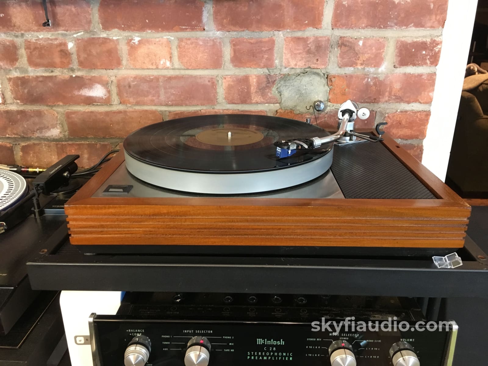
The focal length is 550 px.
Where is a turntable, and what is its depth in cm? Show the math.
Position in the image: (264, 191)
Edge pixels: (79, 191), (469, 206)
Size in the image = sqrt((469 - 79)^2 + (206 - 191)^2) = 390 px
True size ≈ 46.5 cm
Distance from the camera = focal length * true size / size in the image = 550 * 46.5 / 390 = 65.6 cm
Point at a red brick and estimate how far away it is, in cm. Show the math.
Position in the image: (382, 88)
Edge pixels: (330, 88), (433, 87)
Size in the image = sqrt((433 - 330)^2 + (88 - 87)^2) = 103 px
True size ≈ 18.0 cm
Distance from the camera = focal length * true size / size in the image = 550 * 18.0 / 103 = 96.1 cm
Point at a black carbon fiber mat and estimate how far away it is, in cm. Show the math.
Position in the image: (374, 174)
Edge pixels: (334, 158), (434, 196)
Size in the image = sqrt((434 - 334)^2 + (196 - 158)^2) = 107 px
True size ≈ 14.4 cm
Distance from the camera = focal length * true size / size in the image = 550 * 14.4 / 107 = 74.0 cm
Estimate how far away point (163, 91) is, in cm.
99.5
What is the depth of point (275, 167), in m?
0.66
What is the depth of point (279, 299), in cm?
68.9
